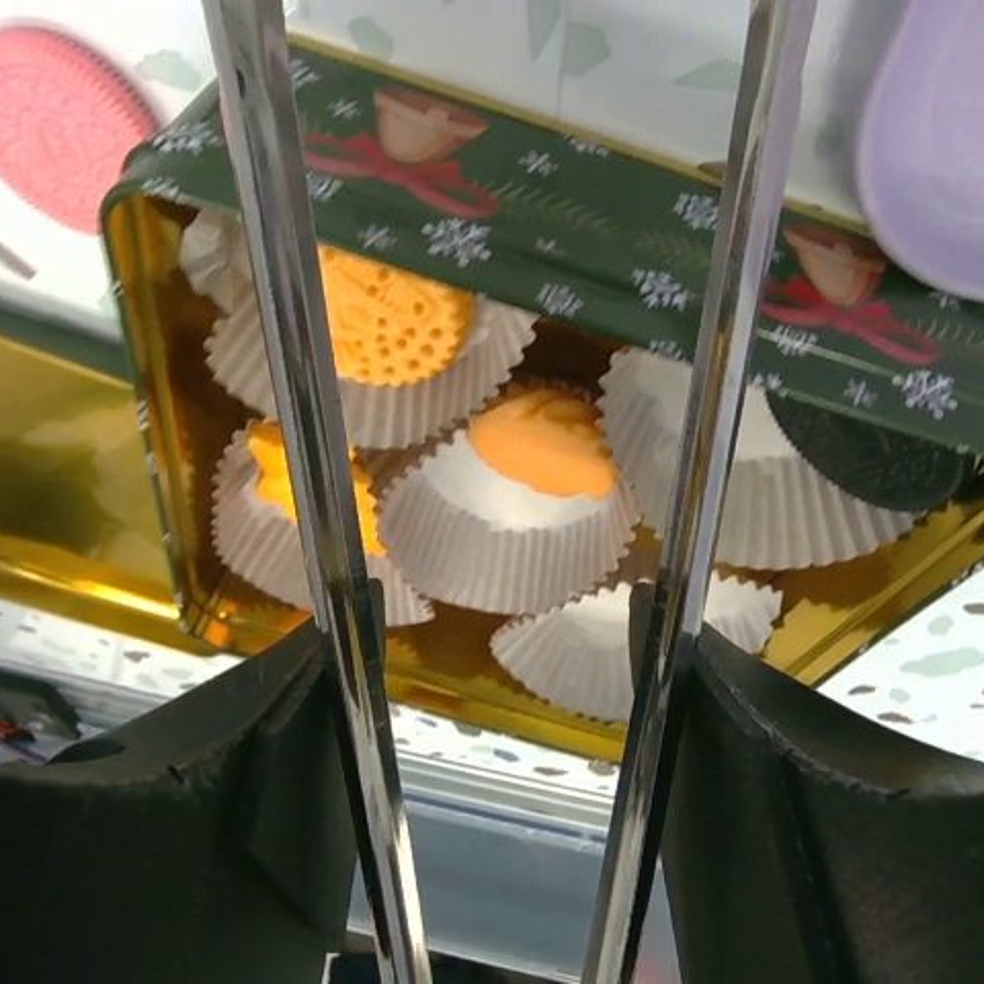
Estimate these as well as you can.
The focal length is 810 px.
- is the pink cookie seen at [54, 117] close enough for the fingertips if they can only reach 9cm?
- no
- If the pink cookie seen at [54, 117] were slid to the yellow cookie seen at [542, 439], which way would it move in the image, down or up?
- down
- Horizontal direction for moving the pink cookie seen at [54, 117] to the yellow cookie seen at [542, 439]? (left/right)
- right
